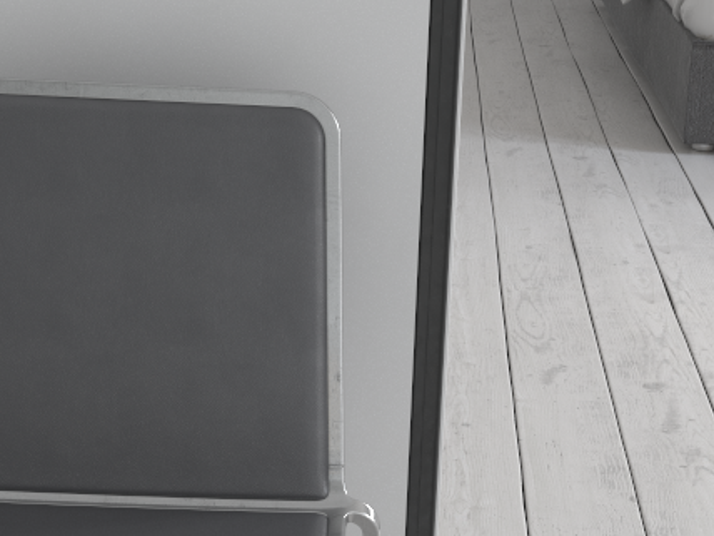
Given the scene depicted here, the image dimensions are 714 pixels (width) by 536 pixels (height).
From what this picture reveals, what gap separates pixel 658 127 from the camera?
422 cm

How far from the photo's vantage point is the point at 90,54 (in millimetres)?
1425

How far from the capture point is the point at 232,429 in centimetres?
135

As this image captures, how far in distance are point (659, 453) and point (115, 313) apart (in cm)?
129

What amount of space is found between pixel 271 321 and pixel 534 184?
242cm

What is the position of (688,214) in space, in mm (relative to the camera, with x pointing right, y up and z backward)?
(793, 126, -3503)

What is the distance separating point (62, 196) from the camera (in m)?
1.33

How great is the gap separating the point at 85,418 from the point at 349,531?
0.37m

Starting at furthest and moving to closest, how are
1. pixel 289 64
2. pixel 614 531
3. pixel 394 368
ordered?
pixel 614 531
pixel 394 368
pixel 289 64

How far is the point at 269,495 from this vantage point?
136cm

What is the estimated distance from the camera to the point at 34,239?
1.34 m

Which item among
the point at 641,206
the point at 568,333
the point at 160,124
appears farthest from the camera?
the point at 641,206

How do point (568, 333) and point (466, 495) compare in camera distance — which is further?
point (568, 333)

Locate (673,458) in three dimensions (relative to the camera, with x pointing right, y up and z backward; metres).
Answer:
(0.51, -0.30, -2.38)

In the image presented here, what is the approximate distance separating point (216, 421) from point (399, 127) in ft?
1.08

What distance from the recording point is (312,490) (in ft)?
4.44

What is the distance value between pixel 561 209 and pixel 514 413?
3.48 feet

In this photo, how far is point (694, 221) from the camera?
346 centimetres

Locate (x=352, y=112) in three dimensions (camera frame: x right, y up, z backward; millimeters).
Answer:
(-4, 151, -1432)

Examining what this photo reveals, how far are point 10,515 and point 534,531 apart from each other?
1019mm

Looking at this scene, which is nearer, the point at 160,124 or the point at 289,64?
the point at 160,124

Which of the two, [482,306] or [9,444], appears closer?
[9,444]

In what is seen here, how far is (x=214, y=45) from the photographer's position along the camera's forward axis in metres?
1.42
